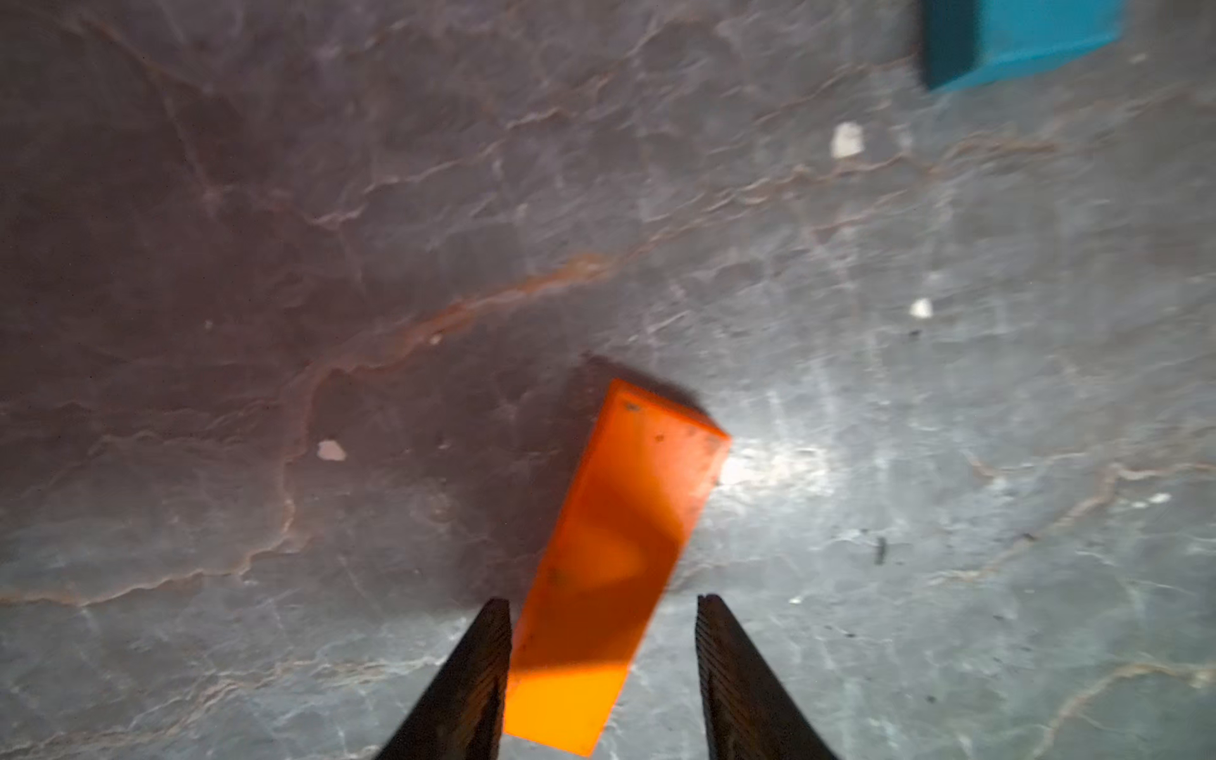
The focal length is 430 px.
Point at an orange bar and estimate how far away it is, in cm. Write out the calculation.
Location: (656, 449)
Edge pixels: (546, 549), (660, 595)
Size in pixels = sqrt((660 - 546)^2 + (595 - 549)^2) = 123 px
Real size ≈ 2.9 cm
Distance = focal length * real size / size in pixels = 430 * 2.9 / 123 = 10.1 cm
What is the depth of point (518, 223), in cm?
9.9
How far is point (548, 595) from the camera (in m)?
0.100
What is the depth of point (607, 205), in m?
0.100
